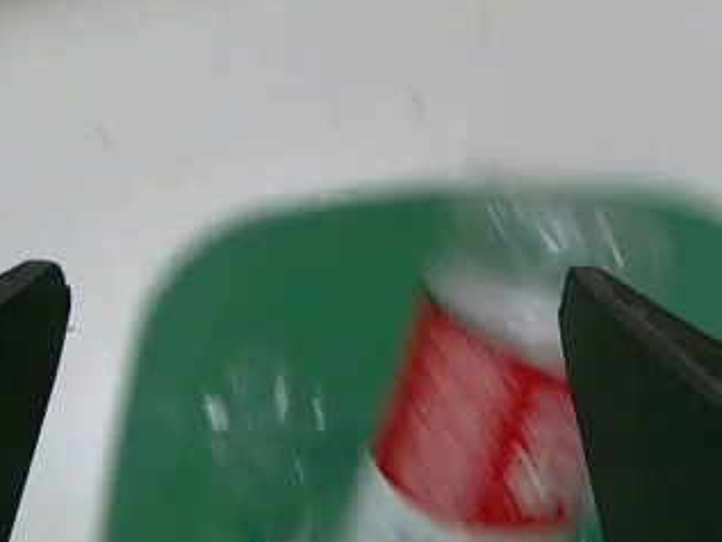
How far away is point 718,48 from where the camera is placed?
61.0cm

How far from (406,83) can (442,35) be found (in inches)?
1.86

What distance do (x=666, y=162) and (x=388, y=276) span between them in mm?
338

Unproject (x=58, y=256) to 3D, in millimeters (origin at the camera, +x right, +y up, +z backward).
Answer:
(-187, 10, -549)

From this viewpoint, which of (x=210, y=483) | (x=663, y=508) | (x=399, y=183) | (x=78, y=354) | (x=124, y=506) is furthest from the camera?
(x=399, y=183)

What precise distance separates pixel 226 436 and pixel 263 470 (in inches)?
0.77

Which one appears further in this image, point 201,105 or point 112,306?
point 201,105

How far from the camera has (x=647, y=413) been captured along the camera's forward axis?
0.11 meters

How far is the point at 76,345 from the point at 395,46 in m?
0.29

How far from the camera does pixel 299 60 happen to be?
601 mm

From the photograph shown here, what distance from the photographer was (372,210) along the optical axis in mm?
281

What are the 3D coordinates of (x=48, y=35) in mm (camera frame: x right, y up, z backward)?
(-217, 164, -604)

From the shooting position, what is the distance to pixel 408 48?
60.6 cm

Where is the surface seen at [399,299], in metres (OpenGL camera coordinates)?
(0.014, -0.010, -0.320)

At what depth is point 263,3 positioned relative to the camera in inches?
24.29

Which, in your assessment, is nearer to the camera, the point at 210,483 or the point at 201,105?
the point at 210,483

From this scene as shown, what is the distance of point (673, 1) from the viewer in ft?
2.05

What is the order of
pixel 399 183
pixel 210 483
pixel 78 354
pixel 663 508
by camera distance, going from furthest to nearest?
pixel 399 183
pixel 78 354
pixel 210 483
pixel 663 508

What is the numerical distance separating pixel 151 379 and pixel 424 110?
0.36 meters

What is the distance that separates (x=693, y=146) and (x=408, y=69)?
0.19 meters

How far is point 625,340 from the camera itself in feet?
0.39

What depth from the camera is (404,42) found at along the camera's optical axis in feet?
1.99
